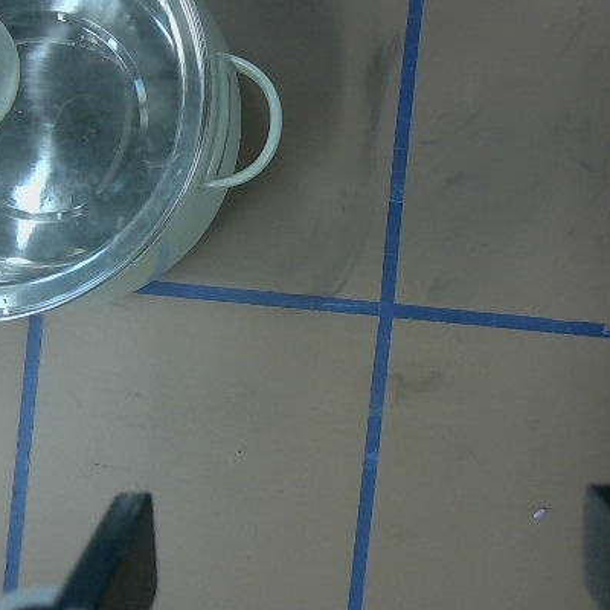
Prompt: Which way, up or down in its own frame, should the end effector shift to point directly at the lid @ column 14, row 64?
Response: up

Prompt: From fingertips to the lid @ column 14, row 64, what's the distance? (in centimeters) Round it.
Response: 27

